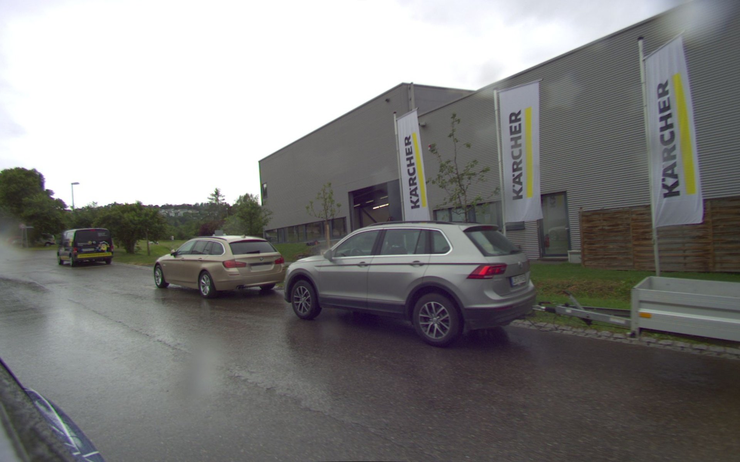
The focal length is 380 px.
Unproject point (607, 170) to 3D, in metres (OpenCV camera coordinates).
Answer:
(8.56, -2.04, 13.53)

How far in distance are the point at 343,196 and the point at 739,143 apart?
19605 mm

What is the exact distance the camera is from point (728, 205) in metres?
9.42

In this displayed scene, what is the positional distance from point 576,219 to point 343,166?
1561cm

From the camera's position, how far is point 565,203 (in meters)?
16.5

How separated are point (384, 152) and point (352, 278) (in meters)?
17.8

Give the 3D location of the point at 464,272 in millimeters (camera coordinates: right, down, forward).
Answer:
(1237, 512, 4753)

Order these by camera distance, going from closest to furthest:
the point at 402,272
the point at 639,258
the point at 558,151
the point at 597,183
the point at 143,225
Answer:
the point at 402,272, the point at 639,258, the point at 597,183, the point at 558,151, the point at 143,225

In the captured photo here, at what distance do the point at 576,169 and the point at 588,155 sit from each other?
654mm

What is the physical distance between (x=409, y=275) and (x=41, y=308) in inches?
323

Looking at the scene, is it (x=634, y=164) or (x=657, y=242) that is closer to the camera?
(x=657, y=242)

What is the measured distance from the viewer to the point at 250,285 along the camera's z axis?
29.2 feet

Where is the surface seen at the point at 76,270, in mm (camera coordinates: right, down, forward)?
(-13329, 1814, 17795)

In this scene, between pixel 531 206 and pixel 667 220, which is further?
pixel 531 206

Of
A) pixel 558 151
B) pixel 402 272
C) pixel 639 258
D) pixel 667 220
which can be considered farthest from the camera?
pixel 558 151

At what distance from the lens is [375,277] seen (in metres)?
5.55

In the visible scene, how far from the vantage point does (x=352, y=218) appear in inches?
1024

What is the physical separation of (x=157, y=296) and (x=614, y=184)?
15.2 metres

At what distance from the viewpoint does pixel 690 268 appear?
32.9 feet

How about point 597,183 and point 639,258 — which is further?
point 597,183

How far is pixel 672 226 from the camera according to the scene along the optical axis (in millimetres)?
10238

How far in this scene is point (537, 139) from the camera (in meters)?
11.0

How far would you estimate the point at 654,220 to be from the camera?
10569 mm
